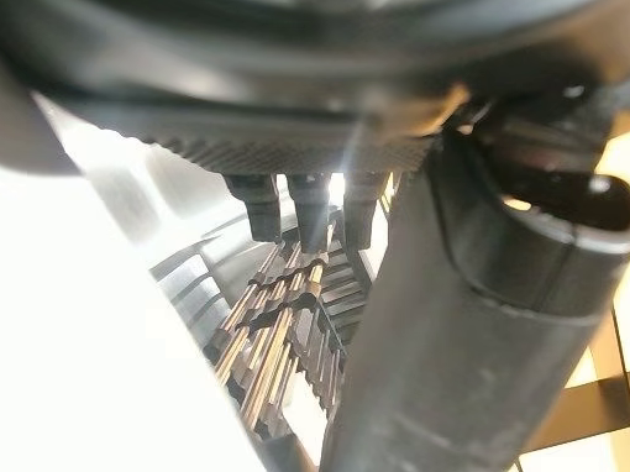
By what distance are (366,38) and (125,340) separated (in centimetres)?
6.4

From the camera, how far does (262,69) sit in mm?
51

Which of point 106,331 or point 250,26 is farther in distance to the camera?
point 106,331

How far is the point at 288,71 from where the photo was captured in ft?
0.166

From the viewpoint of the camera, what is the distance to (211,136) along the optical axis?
0.066 metres

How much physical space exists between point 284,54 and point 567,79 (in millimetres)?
36

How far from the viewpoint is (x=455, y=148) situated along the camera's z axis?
0.161 ft

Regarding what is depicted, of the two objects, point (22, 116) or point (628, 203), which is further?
point (22, 116)

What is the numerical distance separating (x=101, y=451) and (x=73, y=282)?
2.7 cm

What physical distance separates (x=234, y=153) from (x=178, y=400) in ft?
0.176

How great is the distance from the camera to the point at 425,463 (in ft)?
0.193

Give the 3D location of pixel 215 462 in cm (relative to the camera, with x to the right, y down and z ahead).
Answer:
(-2.2, 5.0, 8.1)

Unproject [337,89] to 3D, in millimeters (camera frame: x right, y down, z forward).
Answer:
(3, -19, 52)

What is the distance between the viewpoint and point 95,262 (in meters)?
0.072

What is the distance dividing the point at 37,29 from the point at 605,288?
0.252 ft

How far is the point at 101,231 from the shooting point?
0.080 metres

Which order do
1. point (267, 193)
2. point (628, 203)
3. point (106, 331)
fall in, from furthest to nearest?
point (267, 193)
point (106, 331)
point (628, 203)

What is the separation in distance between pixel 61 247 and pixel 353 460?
0.063 m

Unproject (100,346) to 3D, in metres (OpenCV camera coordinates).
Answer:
(-0.036, 0.019, 0.066)

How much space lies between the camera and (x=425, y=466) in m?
0.059

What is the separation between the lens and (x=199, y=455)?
0.078 metres

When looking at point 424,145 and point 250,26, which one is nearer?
point 250,26

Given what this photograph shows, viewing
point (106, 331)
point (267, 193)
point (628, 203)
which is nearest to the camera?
point (628, 203)
